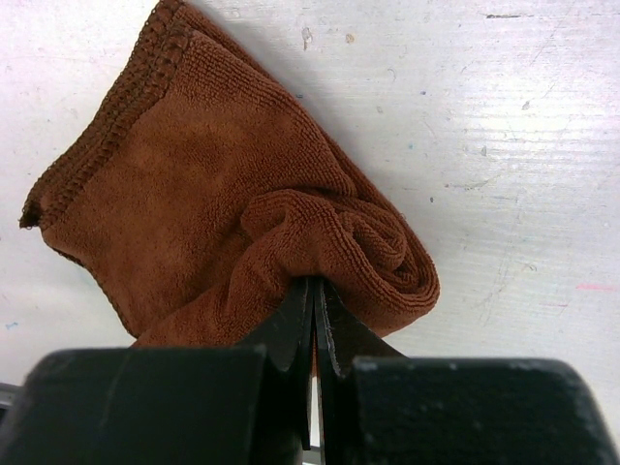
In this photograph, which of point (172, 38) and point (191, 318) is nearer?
point (172, 38)

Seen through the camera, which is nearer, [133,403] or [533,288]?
[133,403]

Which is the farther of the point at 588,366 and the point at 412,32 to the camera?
the point at 588,366

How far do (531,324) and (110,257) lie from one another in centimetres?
20.3

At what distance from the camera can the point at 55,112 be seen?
17.1cm

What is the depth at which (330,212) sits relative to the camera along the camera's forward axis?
0.131 metres

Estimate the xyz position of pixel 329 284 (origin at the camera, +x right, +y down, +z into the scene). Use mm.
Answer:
(4, 16, 132)

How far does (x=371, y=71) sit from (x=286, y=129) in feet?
0.119

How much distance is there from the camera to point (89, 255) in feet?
0.605

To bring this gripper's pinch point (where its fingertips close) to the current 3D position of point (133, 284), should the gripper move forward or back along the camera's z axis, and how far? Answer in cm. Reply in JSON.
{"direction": "forward", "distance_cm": 3.2}

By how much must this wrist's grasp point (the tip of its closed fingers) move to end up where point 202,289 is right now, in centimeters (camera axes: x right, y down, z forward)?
(-4.9, 0.4, 1.8)

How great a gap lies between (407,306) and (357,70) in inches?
3.44

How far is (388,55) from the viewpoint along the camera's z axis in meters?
0.130

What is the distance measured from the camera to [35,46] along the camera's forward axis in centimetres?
15.5

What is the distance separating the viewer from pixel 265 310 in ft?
0.455

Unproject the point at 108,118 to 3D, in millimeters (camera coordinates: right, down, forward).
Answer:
(-84, -48, 151)

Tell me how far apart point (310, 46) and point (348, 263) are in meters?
0.077

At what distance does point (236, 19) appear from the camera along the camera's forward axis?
0.134 m

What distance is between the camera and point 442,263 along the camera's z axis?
17.0 cm

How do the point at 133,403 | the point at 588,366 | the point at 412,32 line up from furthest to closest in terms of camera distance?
the point at 588,366 → the point at 412,32 → the point at 133,403

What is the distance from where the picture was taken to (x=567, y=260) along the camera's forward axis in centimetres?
15.6

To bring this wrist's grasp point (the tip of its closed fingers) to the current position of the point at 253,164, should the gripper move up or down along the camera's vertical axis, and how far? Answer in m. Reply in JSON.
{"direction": "up", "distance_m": 0.046}

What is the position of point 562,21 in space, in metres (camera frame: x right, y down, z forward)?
(0.074, -0.066, 0.114)

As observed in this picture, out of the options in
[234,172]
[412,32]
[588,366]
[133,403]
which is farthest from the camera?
[588,366]

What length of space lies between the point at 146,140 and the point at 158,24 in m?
0.044

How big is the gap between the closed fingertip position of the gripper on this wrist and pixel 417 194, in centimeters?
5.5

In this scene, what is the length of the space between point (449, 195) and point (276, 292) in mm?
78
